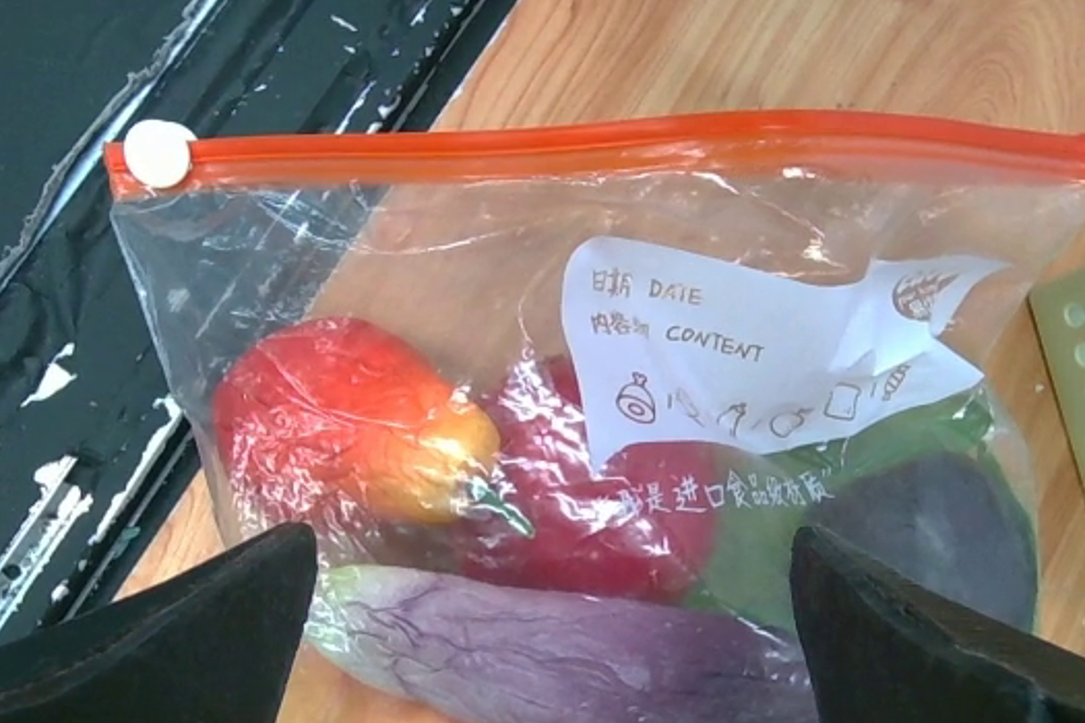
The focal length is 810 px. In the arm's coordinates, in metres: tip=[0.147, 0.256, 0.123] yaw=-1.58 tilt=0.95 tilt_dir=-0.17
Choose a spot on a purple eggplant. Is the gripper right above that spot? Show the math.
Purple eggplant: pixel (548, 662)
Spot straight below the gripper: (526, 537)
Error right in the image ≈ 0.005 m
Error up in the image ≈ -0.026 m
Image right, in the arm's axes = (cos(yaw), sin(yaw)) = (cos(-1.58), sin(-1.58)) = (-0.009, -1.000)
Image up, in the arm's axes = (-sin(yaw), cos(yaw)) = (1.000, -0.009)
Move = error right × image right + error up × image up = 0.005 × (-0.009, -1.000) + (-0.026) × (1.000, -0.009) = (-0.026, -0.005) m
Goal = tip + move = (0.147, 0.256) + (-0.026, -0.005) = (0.121, 0.251) m
Distance to move = √((-0.026)² + (-0.005)²) = 0.026 m
Lined up (within 0.02 m)? 0.026 ≥ 0.02, so no
